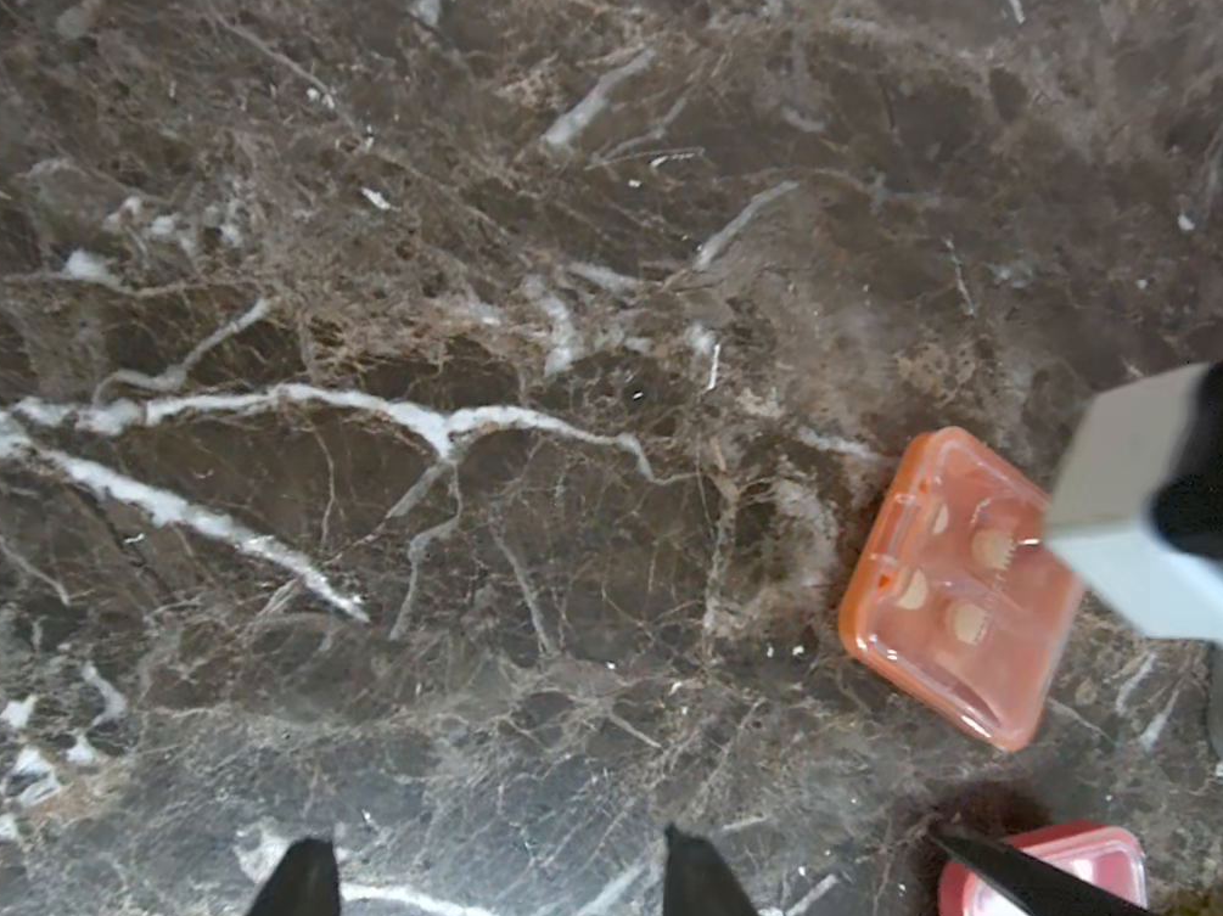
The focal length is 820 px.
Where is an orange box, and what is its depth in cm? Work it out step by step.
Pixel: (958, 611)
Endpoints: (923, 701), (1020, 475)
Apparent span = sqrt((1020 - 923)^2 + (701 - 475)^2) = 246 px
Real span ≈ 6.8 cm
Distance from the camera = focal length * real span / apparent span = 820 * 6.8 / 246 = 22.7 cm
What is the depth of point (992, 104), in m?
0.27
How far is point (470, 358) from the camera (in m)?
0.21
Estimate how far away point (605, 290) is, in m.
0.22
